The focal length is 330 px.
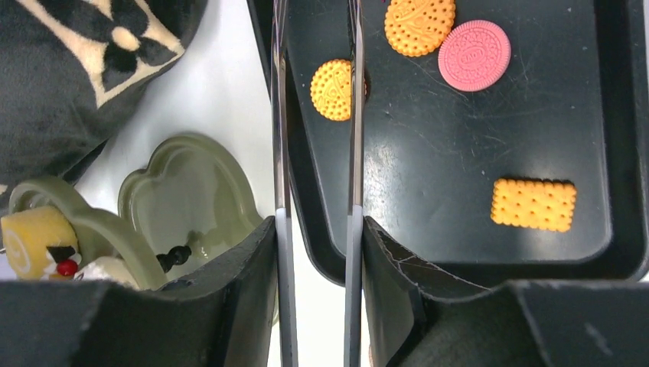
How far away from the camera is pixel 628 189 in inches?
7.75

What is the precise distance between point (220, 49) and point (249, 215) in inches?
6.77

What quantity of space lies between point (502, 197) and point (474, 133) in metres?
0.050

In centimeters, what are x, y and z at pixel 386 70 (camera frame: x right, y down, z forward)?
(4.9, -8.9, 25.8)

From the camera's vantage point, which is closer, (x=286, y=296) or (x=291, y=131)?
(x=286, y=296)

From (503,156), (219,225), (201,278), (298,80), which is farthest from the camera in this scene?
(219,225)

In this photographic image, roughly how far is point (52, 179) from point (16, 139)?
0.062 metres

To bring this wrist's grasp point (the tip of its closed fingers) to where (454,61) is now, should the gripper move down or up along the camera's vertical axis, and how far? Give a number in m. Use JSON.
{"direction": "up", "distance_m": 0.102}

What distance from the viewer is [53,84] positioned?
0.862 ft

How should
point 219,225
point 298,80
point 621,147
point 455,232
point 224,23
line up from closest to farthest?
point 621,147
point 455,232
point 298,80
point 224,23
point 219,225

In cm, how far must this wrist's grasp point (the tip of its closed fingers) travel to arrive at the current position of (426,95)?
15.2

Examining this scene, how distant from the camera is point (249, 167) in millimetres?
348

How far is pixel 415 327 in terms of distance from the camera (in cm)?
5.4

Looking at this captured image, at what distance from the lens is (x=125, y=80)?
0.994ft

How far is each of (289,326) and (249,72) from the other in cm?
26.4

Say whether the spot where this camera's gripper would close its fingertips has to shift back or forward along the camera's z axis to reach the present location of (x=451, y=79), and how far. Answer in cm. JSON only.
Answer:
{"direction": "forward", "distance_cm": 8.2}

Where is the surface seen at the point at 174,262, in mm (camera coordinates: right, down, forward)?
(-173, 91, 383)

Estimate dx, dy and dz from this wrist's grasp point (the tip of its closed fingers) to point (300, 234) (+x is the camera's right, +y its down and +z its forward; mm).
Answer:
(-21, 34, 189)

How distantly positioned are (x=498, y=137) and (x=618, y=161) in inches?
2.67

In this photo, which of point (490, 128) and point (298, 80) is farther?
point (298, 80)

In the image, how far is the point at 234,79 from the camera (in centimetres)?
33.0

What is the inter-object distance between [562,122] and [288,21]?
22.4 cm

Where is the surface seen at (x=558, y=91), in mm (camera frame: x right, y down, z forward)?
(151, -60, 210)

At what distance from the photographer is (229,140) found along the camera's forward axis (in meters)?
0.353

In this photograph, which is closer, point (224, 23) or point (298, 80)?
point (298, 80)

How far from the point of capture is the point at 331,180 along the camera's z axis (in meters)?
0.306

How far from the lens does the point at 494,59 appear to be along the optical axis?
0.709 ft
